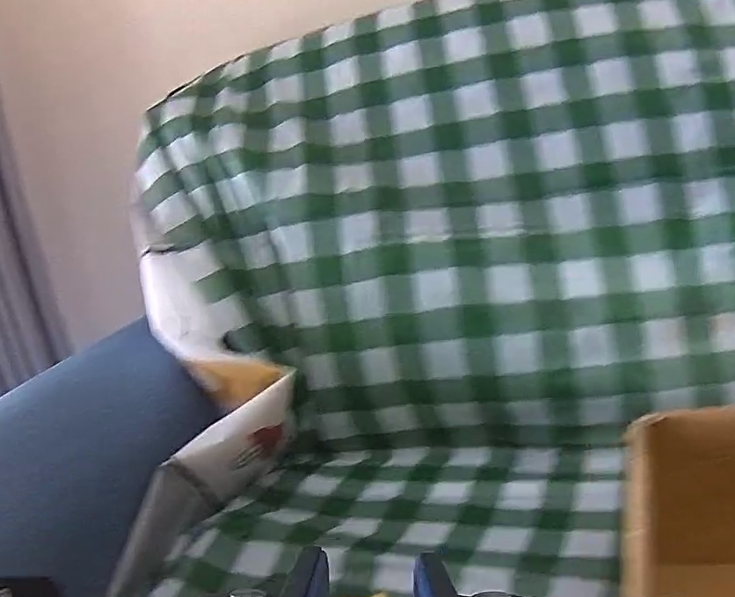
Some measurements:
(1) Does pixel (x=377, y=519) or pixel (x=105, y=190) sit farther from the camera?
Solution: pixel (x=105, y=190)
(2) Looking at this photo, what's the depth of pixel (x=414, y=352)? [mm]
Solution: 550 mm
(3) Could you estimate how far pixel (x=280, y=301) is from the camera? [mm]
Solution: 607 mm
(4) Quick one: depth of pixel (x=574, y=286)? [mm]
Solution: 527 mm
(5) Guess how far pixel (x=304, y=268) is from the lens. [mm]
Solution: 572 mm
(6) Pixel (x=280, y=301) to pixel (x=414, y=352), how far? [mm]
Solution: 139 mm
